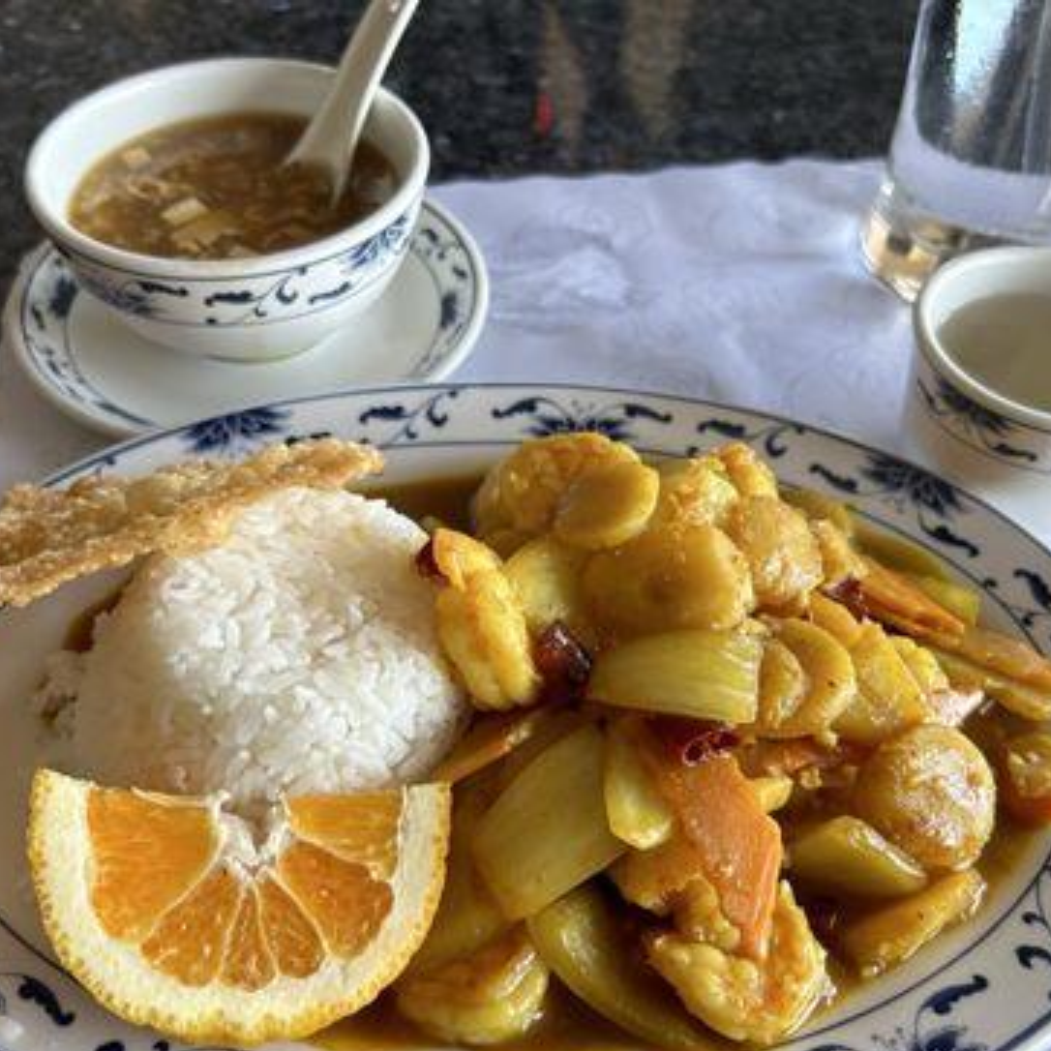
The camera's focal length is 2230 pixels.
Range to the soup bowl? Reply in plain English.
=> The range from the camera to the soup bowl is 57 cm.
How far should the jaws open to grab the soup bowl? Reply in plain English.
=> From the image, the width of the soup bowl is estimated at 10 cm.
Report the longest visible dimension of the orange slice at pixel (x=233, y=901). Reply in plain English.
=> From one end to the other, the orange slice at pixel (x=233, y=901) is roughly 8 cm.
Which is closer to where the photo was taken from, the fried wonton chip or the soup saucer? Reply in plain English.
=> Checking the fried wonton chip against the soup saucer, the one with less depth is the fried wonton chip.
How far apart are the soup saucer at pixel (x=213, y=387) and the orange slice at pixel (x=233, y=901) in real space, point to point? Reply in plain English.
=> Going straight from the soup saucer at pixel (x=213, y=387) to the orange slice at pixel (x=233, y=901) covers 20 cm.
